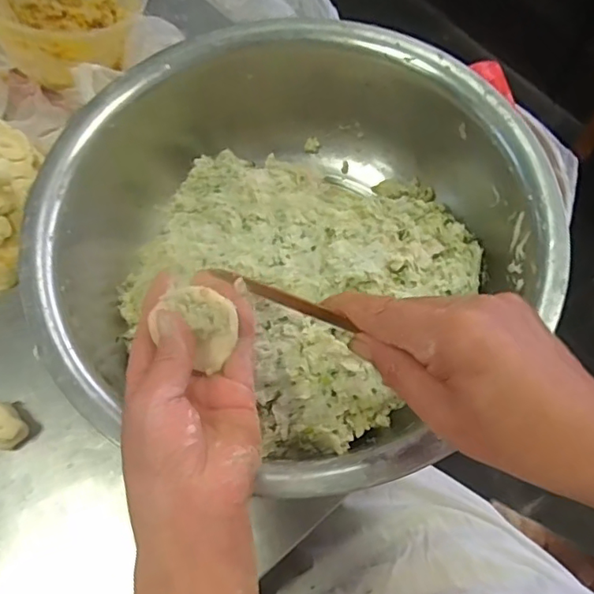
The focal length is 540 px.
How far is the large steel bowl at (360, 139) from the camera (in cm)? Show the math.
Opposite edges: (19, 255), (570, 255)
True size ≈ 46.0 cm
Apparent size = 570 - 19 = 551 px
Distance = focal length × true size / apparent size = 540 × 46.0 / 551 = 45.1 cm
